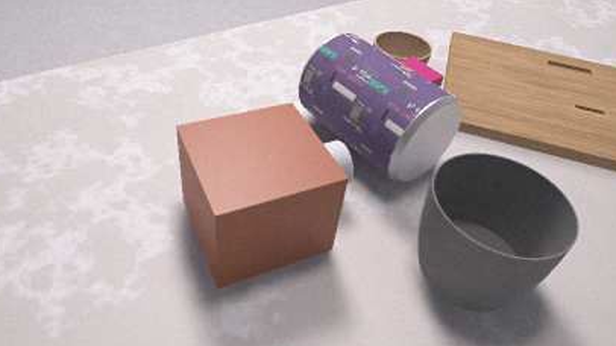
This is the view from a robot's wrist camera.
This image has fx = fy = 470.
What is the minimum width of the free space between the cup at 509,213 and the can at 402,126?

32 mm

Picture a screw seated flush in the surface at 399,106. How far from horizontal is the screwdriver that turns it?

53°

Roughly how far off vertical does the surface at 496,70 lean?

90°

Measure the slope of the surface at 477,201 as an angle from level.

81°

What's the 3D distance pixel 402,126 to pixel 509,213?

88 mm

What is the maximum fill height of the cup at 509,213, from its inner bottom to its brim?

55 mm

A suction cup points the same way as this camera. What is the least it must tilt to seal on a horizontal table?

46°

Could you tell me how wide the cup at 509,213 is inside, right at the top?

77 mm

